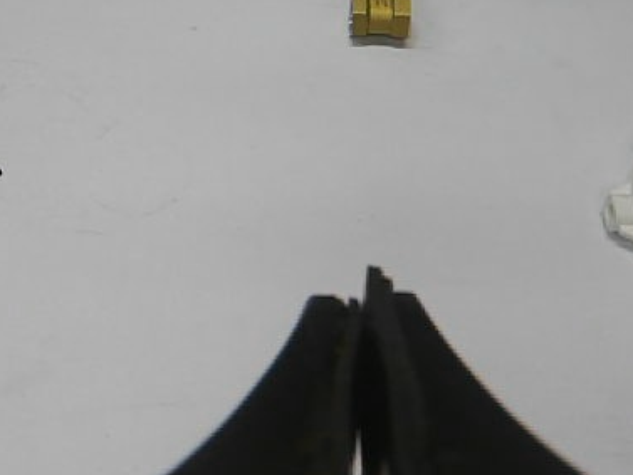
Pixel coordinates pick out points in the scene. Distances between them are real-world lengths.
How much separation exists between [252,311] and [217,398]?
4.2 centimetres

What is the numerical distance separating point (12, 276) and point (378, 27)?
0.762 feet

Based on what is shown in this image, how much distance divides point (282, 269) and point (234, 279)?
0.073ft

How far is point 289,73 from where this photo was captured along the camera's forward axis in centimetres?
45.1

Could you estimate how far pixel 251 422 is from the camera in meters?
0.087

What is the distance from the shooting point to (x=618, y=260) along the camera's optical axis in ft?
1.264

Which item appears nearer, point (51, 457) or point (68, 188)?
point (51, 457)

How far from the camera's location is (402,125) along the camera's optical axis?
16.97 inches

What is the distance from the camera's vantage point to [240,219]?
0.392 meters

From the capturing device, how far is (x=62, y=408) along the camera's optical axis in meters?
0.336

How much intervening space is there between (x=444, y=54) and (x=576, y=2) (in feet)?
0.340

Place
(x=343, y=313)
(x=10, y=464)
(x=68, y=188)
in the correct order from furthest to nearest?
(x=68, y=188), (x=10, y=464), (x=343, y=313)

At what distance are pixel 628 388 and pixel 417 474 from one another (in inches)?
11.81

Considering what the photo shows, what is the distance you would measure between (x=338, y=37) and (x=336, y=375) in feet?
1.289

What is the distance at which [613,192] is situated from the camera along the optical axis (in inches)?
15.36

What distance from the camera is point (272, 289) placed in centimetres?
37.0

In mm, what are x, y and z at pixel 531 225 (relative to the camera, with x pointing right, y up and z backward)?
(104, 6, -396)

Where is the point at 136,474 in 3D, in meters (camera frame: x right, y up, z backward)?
(-0.066, -0.087, -0.322)

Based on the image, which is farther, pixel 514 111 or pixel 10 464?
pixel 514 111

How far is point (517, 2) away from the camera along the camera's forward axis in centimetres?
49.5

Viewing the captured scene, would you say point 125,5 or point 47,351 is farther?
point 125,5

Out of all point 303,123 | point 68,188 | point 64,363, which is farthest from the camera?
point 303,123

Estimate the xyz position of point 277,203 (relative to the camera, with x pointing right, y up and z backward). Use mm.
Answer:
(-19, 16, -398)
